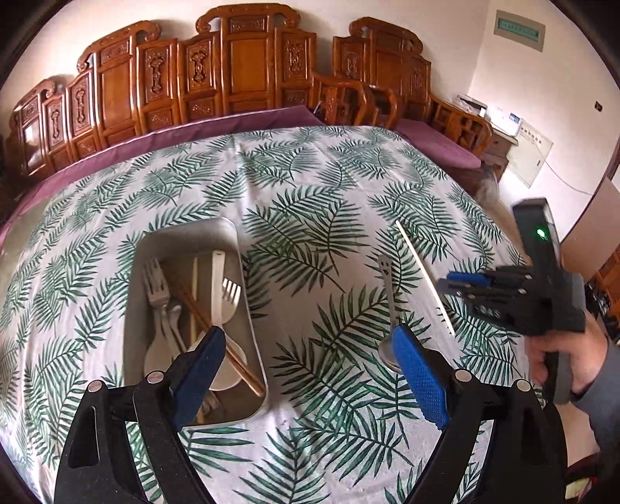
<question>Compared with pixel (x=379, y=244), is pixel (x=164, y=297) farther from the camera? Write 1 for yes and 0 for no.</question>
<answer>0</answer>
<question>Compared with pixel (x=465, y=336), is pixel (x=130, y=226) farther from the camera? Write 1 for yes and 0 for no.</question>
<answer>1</answer>
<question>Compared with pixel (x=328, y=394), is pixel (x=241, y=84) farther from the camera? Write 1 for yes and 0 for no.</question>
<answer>1</answer>
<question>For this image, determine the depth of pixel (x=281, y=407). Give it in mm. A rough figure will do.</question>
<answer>187</answer>
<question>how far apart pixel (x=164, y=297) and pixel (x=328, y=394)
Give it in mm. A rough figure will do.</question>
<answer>200</answer>
